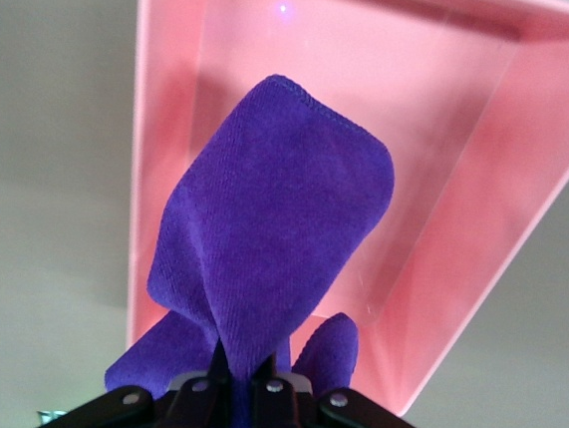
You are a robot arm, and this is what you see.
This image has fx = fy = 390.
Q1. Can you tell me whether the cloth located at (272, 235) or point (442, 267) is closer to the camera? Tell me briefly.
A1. The cloth located at (272, 235), by the look of it.

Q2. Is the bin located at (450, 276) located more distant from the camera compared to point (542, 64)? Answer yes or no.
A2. Yes.

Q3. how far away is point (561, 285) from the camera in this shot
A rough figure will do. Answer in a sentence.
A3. The depth is 15 inches.

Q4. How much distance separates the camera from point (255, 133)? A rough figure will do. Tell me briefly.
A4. 6 inches.

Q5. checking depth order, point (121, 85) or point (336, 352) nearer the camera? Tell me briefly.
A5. point (336, 352)

